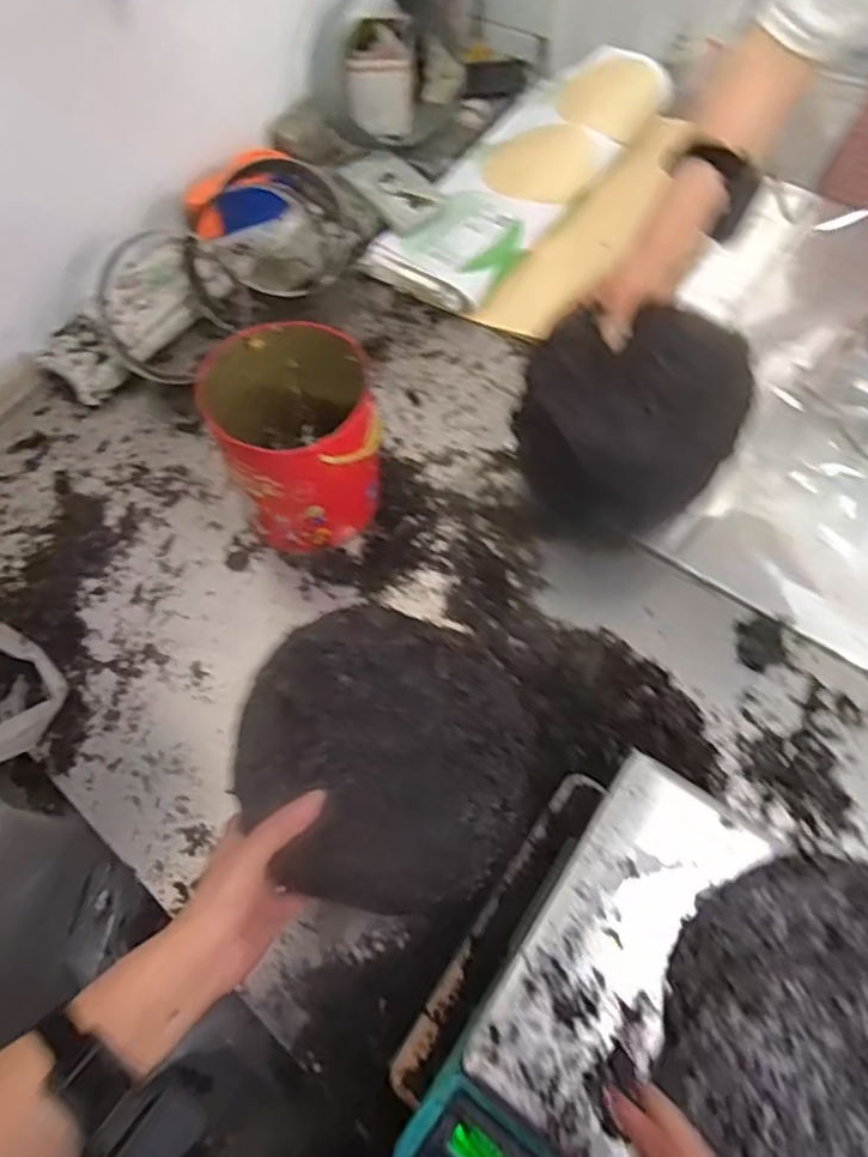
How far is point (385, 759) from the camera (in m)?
0.516
